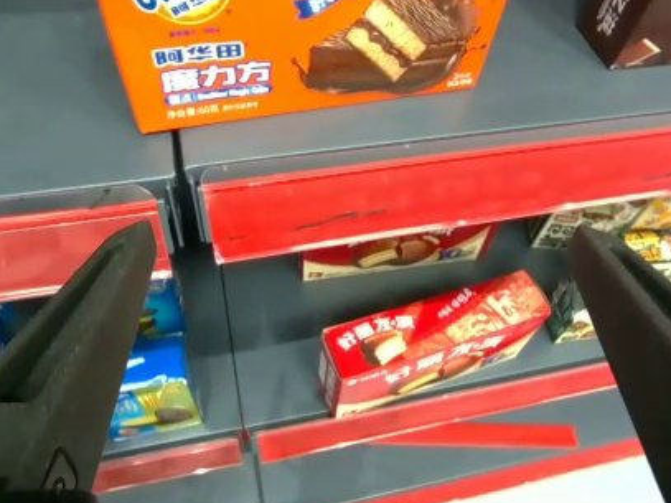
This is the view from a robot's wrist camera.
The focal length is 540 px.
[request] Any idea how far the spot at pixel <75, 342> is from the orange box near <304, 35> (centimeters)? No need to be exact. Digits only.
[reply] 19
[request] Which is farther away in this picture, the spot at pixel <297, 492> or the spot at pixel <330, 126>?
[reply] spot at pixel <297, 492>
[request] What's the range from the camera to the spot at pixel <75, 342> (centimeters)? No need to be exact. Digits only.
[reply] 8
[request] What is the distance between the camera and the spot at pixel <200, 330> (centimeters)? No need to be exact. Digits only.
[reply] 63
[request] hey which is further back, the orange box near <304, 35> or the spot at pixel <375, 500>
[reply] spot at pixel <375, 500>
